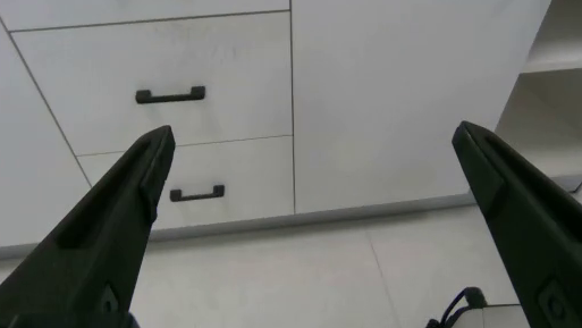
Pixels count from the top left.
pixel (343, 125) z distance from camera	65 cm
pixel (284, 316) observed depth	74 cm
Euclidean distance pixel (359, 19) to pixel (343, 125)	18 cm
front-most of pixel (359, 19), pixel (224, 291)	pixel (359, 19)
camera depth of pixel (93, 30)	49 cm
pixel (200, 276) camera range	80 cm
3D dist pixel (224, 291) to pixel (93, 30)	54 cm
